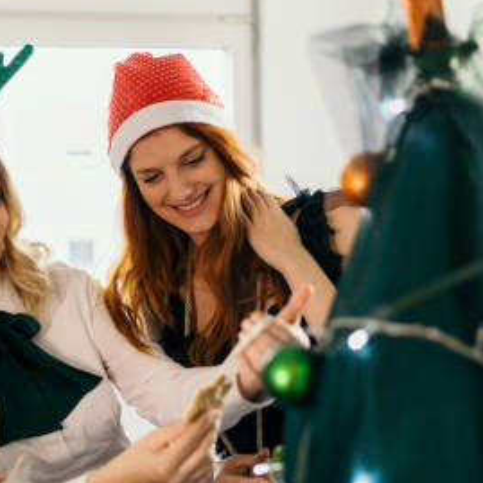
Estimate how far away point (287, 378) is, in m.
0.800
